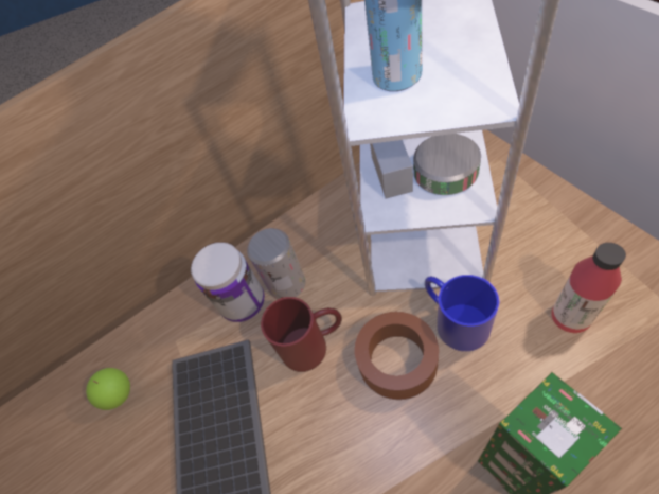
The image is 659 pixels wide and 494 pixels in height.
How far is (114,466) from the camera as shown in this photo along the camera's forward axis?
0.665m

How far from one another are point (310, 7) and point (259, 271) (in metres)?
0.415

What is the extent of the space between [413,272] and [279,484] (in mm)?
373

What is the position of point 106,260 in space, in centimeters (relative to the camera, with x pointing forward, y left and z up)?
(95.8, 46.8, -2.8)

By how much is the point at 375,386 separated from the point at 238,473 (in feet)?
0.725

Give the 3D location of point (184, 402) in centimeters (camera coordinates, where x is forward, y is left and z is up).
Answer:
(68.6, 21.9, -23.5)

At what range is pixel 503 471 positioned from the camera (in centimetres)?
52.2

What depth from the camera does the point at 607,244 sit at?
0.552m

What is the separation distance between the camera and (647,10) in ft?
2.159

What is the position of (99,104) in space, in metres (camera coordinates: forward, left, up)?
(0.758, 0.376, 0.231)

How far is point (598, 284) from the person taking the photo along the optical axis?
0.566 m

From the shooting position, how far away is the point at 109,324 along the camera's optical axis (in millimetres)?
1080

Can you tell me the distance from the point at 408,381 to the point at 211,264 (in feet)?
1.065

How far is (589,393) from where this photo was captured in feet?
2.037

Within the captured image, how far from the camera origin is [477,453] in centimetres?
60.2

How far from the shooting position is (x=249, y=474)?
2.013 ft

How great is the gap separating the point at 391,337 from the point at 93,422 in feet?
1.599
